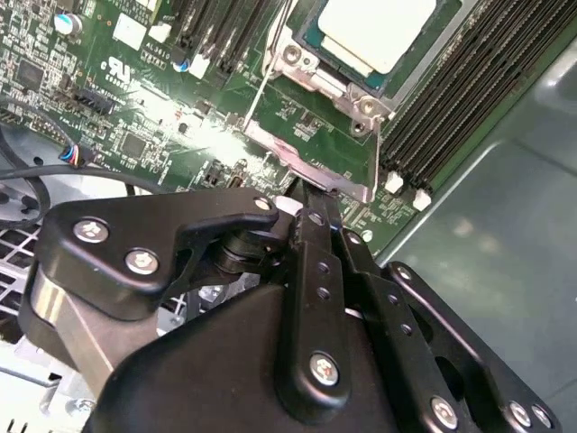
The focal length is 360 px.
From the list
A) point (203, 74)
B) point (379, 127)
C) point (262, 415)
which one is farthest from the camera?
point (379, 127)

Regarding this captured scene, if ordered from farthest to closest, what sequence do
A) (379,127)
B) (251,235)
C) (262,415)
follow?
(379,127) > (251,235) > (262,415)

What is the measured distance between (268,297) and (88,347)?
0.126 feet

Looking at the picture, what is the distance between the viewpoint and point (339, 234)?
13.3cm

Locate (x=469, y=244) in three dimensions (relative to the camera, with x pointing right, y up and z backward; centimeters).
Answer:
(9.0, -1.5, -17.5)

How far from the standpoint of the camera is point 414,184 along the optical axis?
0.197 m

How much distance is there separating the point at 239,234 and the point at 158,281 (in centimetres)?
4.2

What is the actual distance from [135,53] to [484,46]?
17.3 centimetres

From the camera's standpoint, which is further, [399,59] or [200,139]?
[200,139]

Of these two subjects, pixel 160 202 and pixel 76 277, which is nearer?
pixel 76 277

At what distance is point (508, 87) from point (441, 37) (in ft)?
0.152

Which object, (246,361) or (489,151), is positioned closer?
(246,361)

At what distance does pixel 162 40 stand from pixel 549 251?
182 mm

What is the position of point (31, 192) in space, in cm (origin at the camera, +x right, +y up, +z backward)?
(-16.5, 1.4, -22.7)

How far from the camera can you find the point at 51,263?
2.65 inches

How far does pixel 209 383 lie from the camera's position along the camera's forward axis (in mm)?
59

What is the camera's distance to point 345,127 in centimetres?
19.6

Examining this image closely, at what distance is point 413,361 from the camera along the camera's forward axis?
77 mm

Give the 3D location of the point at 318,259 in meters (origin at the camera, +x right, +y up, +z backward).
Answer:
(0.009, -0.012, -0.098)

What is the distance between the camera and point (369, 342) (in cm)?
8.7

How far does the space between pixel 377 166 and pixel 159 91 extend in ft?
0.401

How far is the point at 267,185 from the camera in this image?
21.2 cm

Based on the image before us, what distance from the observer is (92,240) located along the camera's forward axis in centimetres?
6.9
